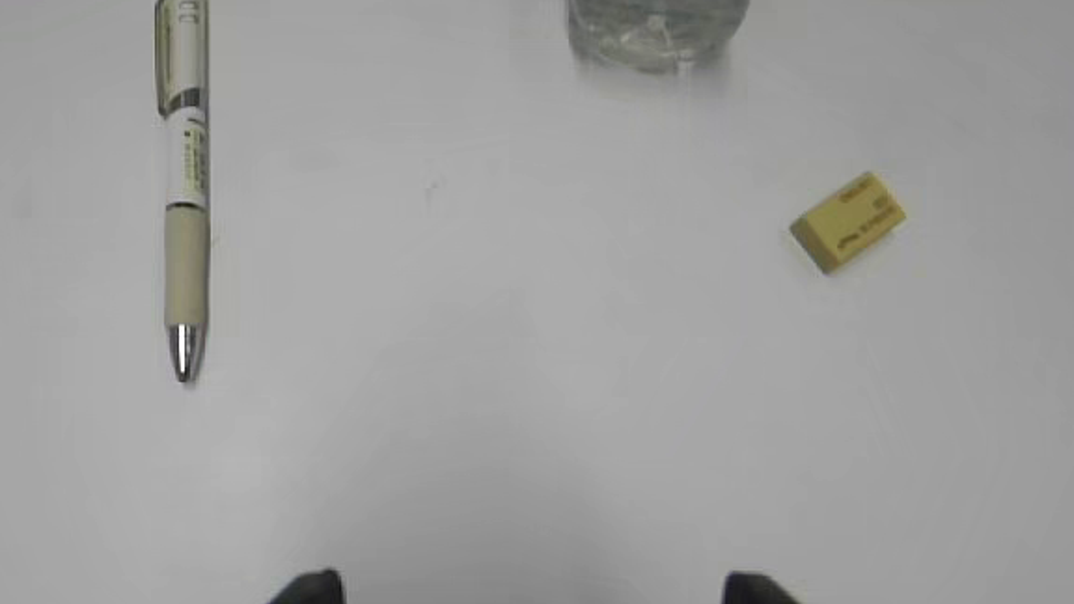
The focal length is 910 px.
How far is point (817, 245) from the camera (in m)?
0.314
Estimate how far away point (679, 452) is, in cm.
29.6
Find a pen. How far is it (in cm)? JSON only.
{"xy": [183, 166], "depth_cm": 28.6}
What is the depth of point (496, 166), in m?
0.311
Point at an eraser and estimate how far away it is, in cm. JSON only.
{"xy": [845, 222], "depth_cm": 31.3}
